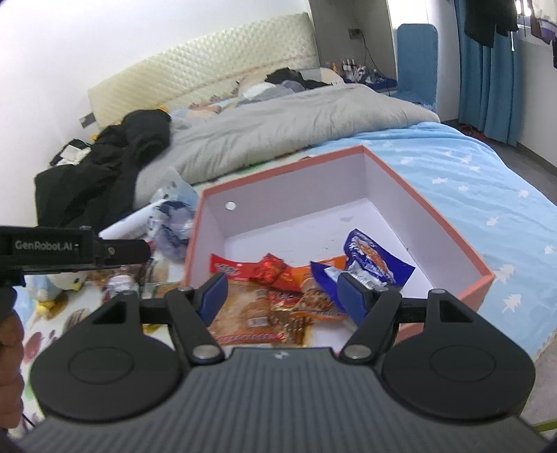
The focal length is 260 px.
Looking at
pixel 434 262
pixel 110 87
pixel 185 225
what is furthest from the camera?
pixel 110 87

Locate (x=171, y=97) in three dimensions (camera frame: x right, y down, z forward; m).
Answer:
(-0.814, -0.870, 1.630)

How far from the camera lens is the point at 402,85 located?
4.842 ft

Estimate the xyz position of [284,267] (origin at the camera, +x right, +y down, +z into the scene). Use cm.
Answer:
(0.3, 8.0, 39.7)

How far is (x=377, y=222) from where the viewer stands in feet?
1.440

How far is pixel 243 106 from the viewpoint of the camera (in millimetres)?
1043

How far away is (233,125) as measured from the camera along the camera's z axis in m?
0.821

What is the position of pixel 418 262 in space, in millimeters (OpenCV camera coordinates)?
(199, 68, 338)

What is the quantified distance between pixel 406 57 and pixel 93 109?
7.622ft

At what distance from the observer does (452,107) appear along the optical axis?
173.2 centimetres

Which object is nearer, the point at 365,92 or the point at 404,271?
the point at 404,271

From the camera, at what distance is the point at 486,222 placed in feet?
1.196

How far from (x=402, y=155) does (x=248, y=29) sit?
1.583 metres

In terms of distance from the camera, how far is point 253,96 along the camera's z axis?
1.163 m

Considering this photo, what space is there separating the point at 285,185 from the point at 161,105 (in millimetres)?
1669

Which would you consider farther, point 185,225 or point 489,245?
point 185,225

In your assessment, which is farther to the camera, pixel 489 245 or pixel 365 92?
pixel 365 92

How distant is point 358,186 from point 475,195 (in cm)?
26.0

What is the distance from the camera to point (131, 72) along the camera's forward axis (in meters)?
1.448

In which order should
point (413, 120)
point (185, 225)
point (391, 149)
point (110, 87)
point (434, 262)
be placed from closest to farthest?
point (434, 262) → point (185, 225) → point (391, 149) → point (413, 120) → point (110, 87)

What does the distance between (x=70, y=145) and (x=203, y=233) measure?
205.9 centimetres

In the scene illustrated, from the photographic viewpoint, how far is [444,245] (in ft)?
0.837

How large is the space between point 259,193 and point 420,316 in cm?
40.4
